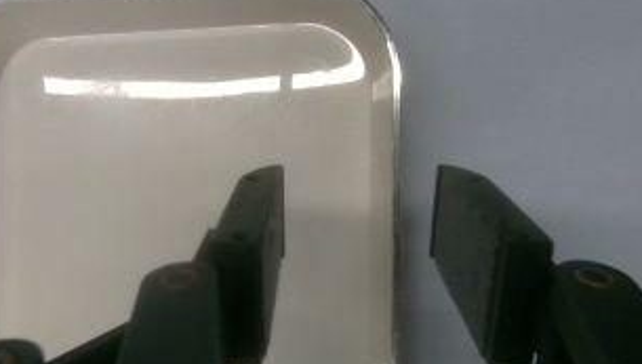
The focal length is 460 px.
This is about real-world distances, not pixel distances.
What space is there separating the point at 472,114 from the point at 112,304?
0.137 meters

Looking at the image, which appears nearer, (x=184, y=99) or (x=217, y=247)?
(x=217, y=247)

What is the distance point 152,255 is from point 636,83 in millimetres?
159

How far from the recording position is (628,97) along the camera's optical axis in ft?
0.426

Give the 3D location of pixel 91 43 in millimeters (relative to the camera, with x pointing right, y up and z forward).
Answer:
(-79, 48, 155)

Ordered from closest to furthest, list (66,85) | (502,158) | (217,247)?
(217,247) < (502,158) < (66,85)

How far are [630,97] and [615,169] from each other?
0.021 meters

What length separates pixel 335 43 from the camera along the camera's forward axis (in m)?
0.141

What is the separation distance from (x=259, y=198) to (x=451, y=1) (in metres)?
0.089

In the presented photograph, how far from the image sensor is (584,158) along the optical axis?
13.3 centimetres

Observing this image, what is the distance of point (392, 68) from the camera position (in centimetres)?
12.8

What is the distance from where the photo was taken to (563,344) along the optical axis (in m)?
0.066

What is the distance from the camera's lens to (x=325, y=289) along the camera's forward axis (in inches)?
5.78

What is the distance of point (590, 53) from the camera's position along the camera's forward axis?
0.428 feet

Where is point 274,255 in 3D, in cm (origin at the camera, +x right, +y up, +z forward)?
(-0.9, -1.4, 8.7)

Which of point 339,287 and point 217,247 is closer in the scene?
point 217,247

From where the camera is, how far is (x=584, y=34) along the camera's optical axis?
0.130 meters

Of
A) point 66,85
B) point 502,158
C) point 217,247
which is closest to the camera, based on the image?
point 217,247

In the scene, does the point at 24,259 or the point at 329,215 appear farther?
the point at 24,259

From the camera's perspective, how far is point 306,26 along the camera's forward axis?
141 millimetres

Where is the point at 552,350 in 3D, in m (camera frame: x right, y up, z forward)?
(0.034, -0.025, 0.067)

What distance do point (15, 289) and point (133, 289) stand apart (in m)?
0.048
